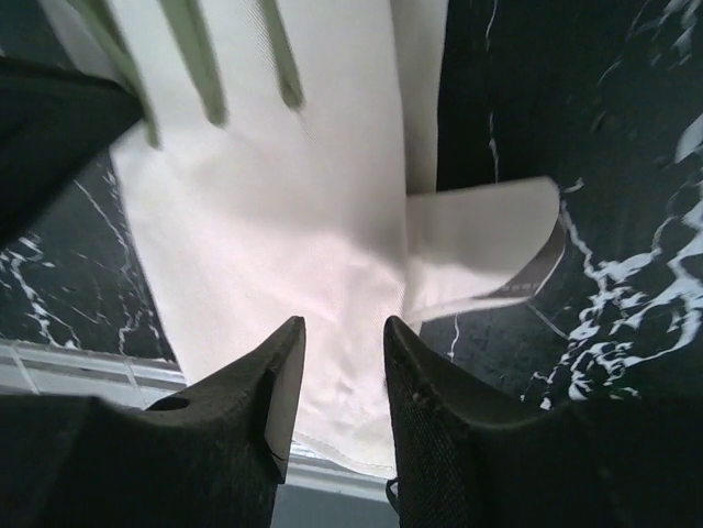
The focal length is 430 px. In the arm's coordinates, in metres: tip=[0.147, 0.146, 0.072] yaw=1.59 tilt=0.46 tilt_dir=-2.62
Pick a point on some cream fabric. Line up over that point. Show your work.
Cream fabric: pixel (269, 217)
Spot straight below the gripper: (366, 277)
Error right in the image ≈ -0.046 m
Error up in the image ≈ 0.021 m
Image right, in the arm's axes = (cos(yaw), sin(yaw)) = (cos(1.59), sin(1.59)) = (-0.019, 1.000)
Image up, in the arm's axes = (-sin(yaw), cos(yaw)) = (-1.000, -0.019)
Move = error right · image right + error up · image up = -0.046 · (-0.019, 1.000) + 0.021 · (-1.000, -0.019) = (-0.020, -0.046) m
New position = tip + move = (0.147, 0.146) + (-0.020, -0.046) = (0.127, 0.100) m
Distance to move = √((-0.020)² + (-0.046)²) = 0.050 m
Lined up to begin with (within 0.02 m)? 0.050 ≥ 0.02, so no
